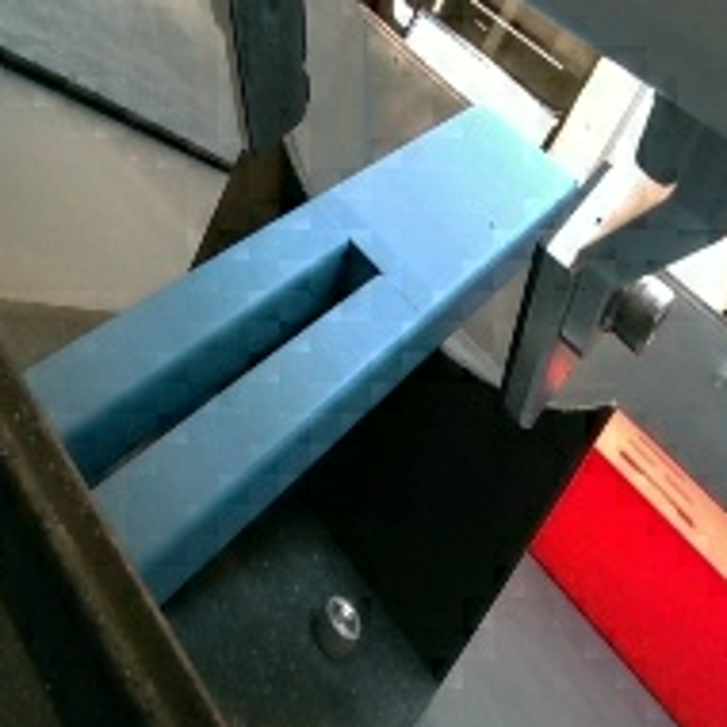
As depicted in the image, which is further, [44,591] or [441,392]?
[441,392]

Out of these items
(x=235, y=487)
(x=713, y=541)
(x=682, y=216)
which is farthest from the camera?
(x=713, y=541)

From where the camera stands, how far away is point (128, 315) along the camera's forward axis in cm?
12.6

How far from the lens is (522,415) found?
0.449 feet

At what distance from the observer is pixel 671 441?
51.3cm

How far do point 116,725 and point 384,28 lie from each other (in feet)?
2.134

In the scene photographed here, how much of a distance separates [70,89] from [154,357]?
9.63 inches

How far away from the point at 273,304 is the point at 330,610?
0.178 feet

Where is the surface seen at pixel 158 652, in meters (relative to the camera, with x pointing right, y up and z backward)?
(-0.022, -0.023, -0.064)

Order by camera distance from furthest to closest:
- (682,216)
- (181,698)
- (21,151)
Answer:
(21,151) > (682,216) > (181,698)

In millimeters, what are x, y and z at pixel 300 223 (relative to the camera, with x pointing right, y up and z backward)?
(-16, 27, -151)

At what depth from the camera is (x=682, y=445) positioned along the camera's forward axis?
1.672ft

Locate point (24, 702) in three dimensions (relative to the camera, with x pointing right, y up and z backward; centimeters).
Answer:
(-5.3, -4.0, -9.3)

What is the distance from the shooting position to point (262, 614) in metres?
0.129

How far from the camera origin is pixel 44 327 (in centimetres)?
14.9

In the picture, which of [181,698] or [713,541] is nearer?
[181,698]

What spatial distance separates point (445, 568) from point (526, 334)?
52 mm

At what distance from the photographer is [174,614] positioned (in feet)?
0.372

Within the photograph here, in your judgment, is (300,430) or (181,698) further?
(300,430)

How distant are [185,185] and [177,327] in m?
0.231

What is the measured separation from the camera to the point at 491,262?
0.508 feet

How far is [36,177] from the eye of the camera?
0.223 m

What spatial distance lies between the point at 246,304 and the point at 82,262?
0.097 metres
